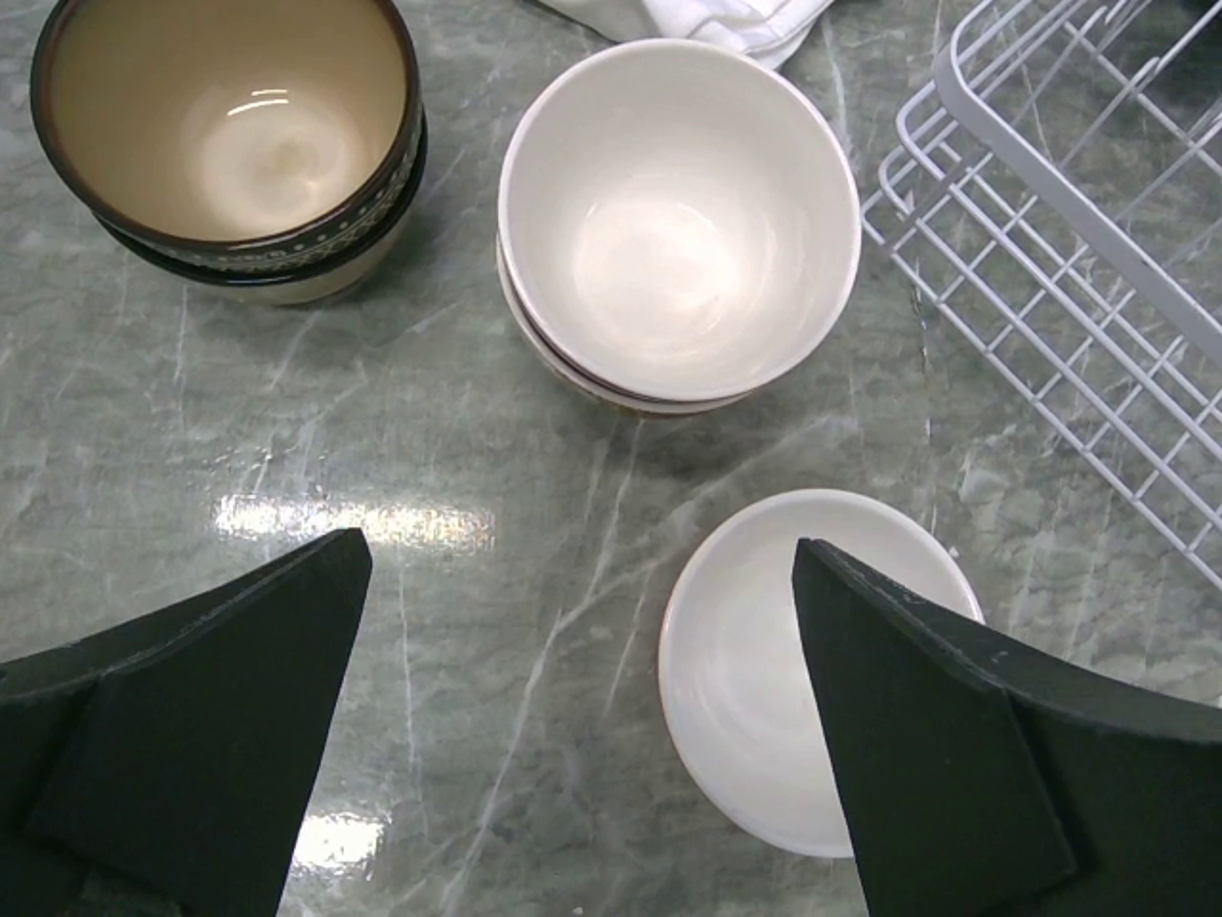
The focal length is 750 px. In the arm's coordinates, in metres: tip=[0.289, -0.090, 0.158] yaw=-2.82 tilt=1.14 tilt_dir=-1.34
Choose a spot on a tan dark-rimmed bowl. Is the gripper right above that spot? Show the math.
Tan dark-rimmed bowl: at (230, 127)
Going straight down, the gripper lands at: (523, 602)
Error right in the picture ≈ -0.115 m
Error up in the picture ≈ 0.164 m
Picture right, in the arm's axes = (cos(yaw), sin(yaw)) = (cos(-2.82), sin(-2.82)) = (-0.949, -0.316)
Picture up, in the arm's axes = (-sin(yaw), cos(yaw)) = (0.316, -0.949)
Move = error right × picture right + error up × picture up = -0.115 × (-0.949, -0.316) + 0.164 × (0.316, -0.949) = (0.161, -0.119) m
Goal = tip + move = (0.289, -0.090) + (0.161, -0.119) = (0.450, -0.209) m
Length of the move = √(0.161² + (-0.119)²) = 0.200 m
Lined up (within 0.02 m)? 0.200 ≥ 0.02, so no
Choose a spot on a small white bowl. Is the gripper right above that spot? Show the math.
Small white bowl: at (764, 669)
Going straight down, the gripper lands at: (523, 602)
Error right in the picture ≈ 0.093 m
Error up in the picture ≈ -0.025 m
Picture right, in the arm's axes = (cos(yaw), sin(yaw)) = (cos(-2.82), sin(-2.82)) = (-0.949, -0.316)
Picture up, in the arm's axes = (-sin(yaw), cos(yaw)) = (0.316, -0.949)
Move = error right × picture right + error up × picture up = 0.093 × (-0.949, -0.316) + (-0.025) × (0.316, -0.949) = (-0.096, -0.006) m
Goal = tip + move = (0.289, -0.090) + (-0.096, -0.006) = (0.193, -0.096) m
Length of the move = √((-0.096)² + (-0.006)²) = 0.096 m
Lined up (within 0.02 m)? 0.096 ≥ 0.02, so no
